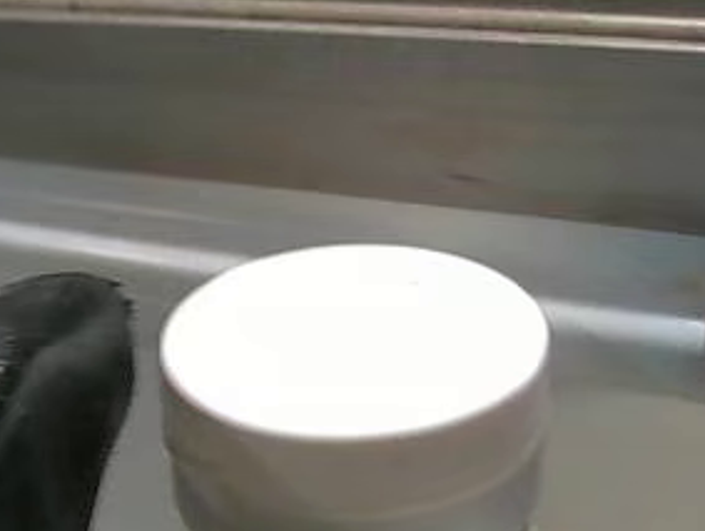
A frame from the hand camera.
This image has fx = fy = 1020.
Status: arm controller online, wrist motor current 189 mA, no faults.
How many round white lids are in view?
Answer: Just one
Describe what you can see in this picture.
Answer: A round container with a brightly lit white lid stands in front of a grey metallic-looking surface, with a dark gripper finger at the left edge.
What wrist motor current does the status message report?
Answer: The wrist motor current is reported as 189 mA.
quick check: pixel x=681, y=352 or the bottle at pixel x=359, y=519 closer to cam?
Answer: That's the bottle at pixel x=359, y=519.
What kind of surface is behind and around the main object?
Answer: A smooth, grey, metallic-looking surface
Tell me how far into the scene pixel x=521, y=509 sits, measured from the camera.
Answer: 8.9 cm, roughly.
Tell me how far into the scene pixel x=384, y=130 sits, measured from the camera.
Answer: 12.9 cm from the camera.
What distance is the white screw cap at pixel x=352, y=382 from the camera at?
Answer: It's roughly 8.4 cm from the lens.
